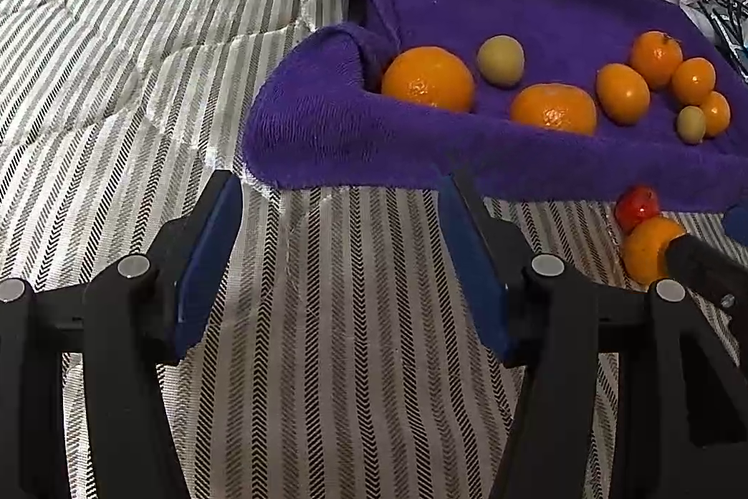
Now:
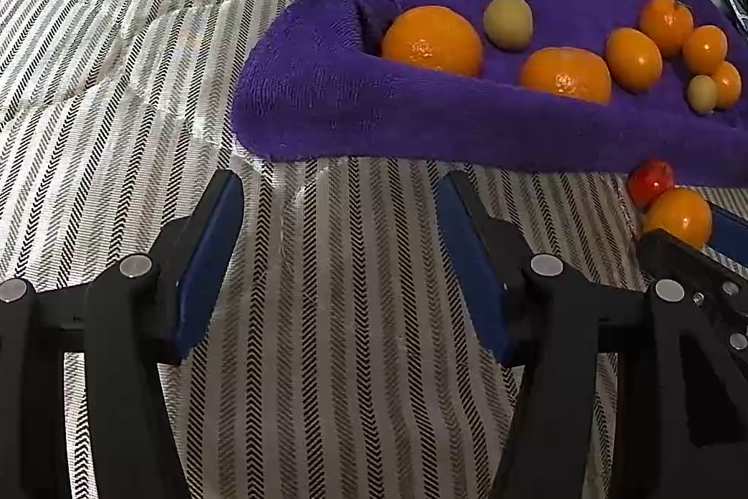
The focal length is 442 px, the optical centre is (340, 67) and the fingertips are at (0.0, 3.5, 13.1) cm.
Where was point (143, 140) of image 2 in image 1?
[159, 167]
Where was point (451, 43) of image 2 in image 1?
[445, 81]
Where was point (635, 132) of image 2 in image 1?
[623, 161]
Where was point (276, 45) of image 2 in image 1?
[283, 82]
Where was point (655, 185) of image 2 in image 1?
[641, 211]
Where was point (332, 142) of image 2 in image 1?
[335, 172]
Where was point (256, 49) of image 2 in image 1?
[266, 85]
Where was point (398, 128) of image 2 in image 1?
[396, 160]
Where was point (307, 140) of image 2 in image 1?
[311, 169]
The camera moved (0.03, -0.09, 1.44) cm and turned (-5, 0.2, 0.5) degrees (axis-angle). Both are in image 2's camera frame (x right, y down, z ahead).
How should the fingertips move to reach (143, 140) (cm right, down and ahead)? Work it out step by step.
Match in image 1: (159, 167)
Lens distortion: significant, but it mostly cancels in the depth
With the camera's turn undone = (159, 167) rotated by (5, -0.2, -0.5) degrees = (161, 129)
Parallax in x = 161 − 143 = 18 px
Pixels from centre = 161 − 340 = -179 px
Depth = (focal length × move right − pixels from centre × move ahead) / parallax = (442 × 0.03 − (-179) × 1.44) / 18 = (13.26 − (-257.76)) / 18 = 271.02 / 18 = 15.1 cm
Right of the camera ≈ -7.3 cm
Down from the camera ≈ 2.7 cm
Offset = (right, down, depth) − fingertips = (-7.3, 2.7, 15.1) − (0.0, 3.5, 13.1) = (-7.3, -0.8, 2.0) cm
If I closed now, would that point be between the fingertips? no
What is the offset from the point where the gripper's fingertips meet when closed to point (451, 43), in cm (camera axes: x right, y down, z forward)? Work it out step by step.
Match in image 1: (445, 81)
Lens distortion: small
With the camera's turn undone = (445, 81) rotated by (5, -0.2, -0.5) degrees = (443, 41)
Parallax in x = 443 − 451 = -8 px, too small to triangulate
Depth by eye ≈ 16.5 cm
Right of the camera = (x − centre x) × depth / focal length = (451 − 340) × 16.5 / 442 = 4.1 cm
Down from the camera = (y − centre y) × depth / focal length = (43 − 67) × 16.5 / 442 = -0.9 cm
Offset = (right, down, depth) − fingertips = (4.1, -0.9, 16.5) − (0.0, 3.5, 13.1) = (4.1, -4.4, 3.4) cm
If I closed now, would that point be between the fingertips? no
